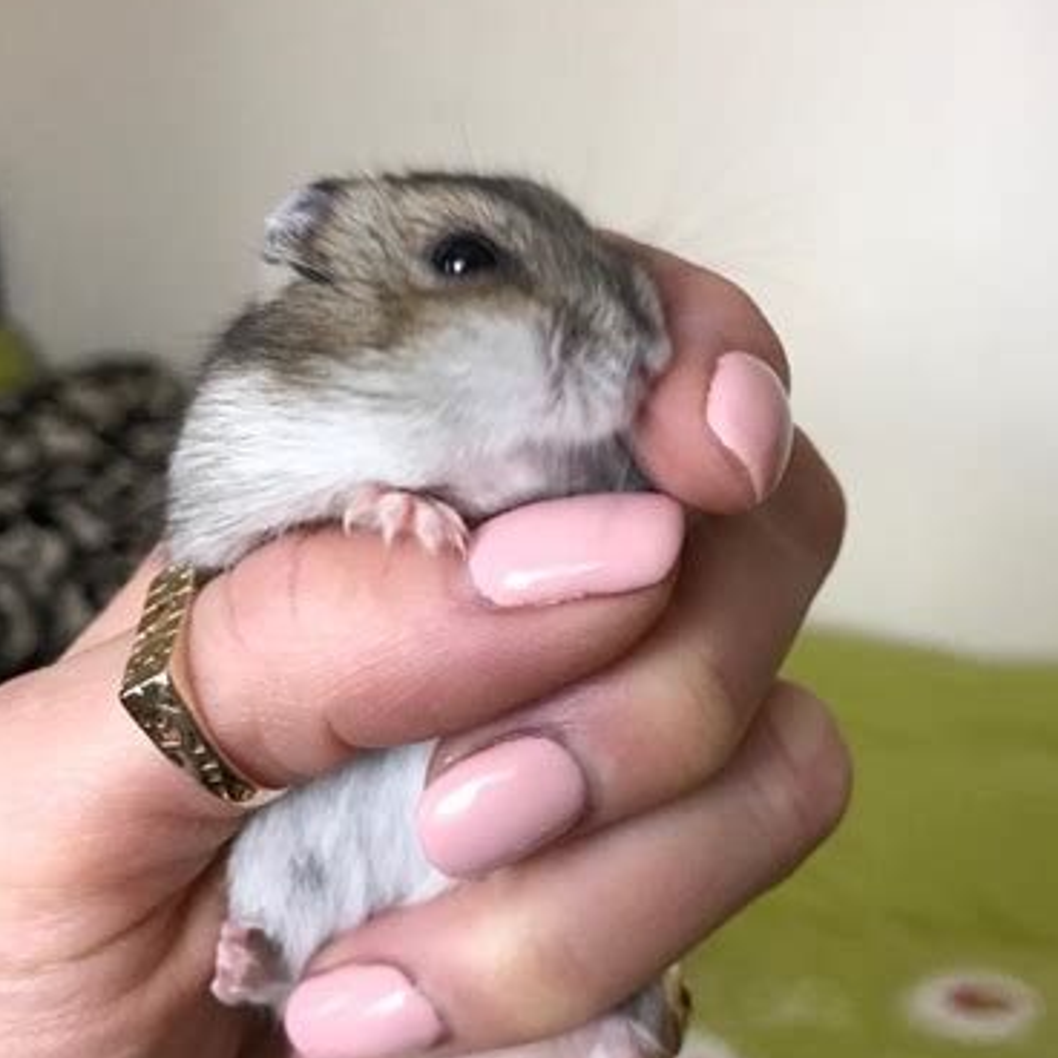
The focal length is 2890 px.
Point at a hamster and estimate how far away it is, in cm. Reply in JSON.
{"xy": [426, 449], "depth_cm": 24.1}
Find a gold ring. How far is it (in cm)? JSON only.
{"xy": [173, 694], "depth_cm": 23.2}
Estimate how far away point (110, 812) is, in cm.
23.9
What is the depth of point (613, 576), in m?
0.230
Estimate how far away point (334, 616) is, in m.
0.229
